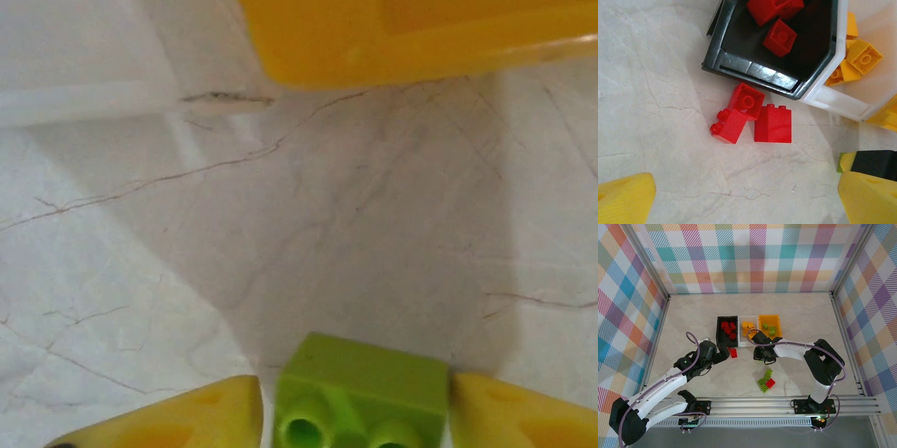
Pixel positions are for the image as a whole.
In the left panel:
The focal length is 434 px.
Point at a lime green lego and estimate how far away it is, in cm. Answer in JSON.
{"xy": [362, 408], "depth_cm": 7.9}
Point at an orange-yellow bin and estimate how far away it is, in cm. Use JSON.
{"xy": [441, 12], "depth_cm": 4.5}
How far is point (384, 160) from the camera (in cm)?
8.7
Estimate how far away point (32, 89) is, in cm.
6.2
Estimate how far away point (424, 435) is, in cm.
7.7
